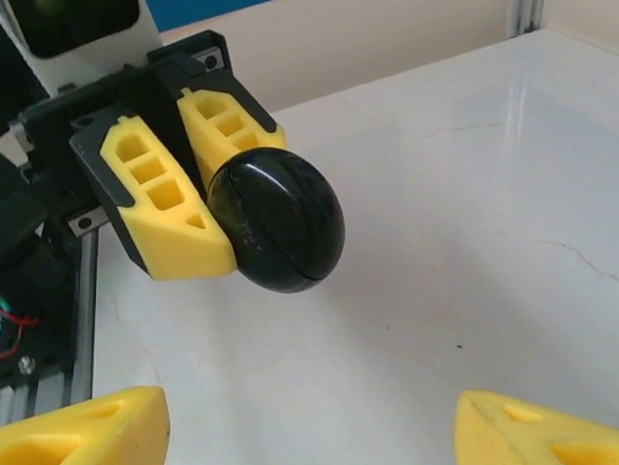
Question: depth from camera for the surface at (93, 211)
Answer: approx. 20.2 centimeters

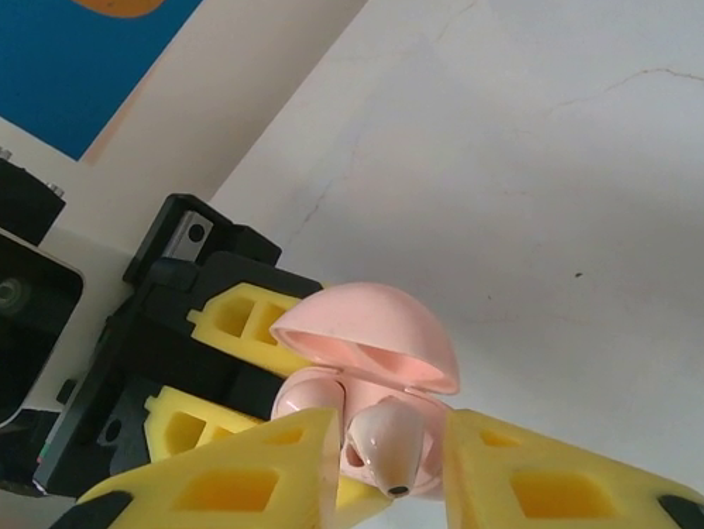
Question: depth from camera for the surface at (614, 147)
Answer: approx. 31.4 centimeters

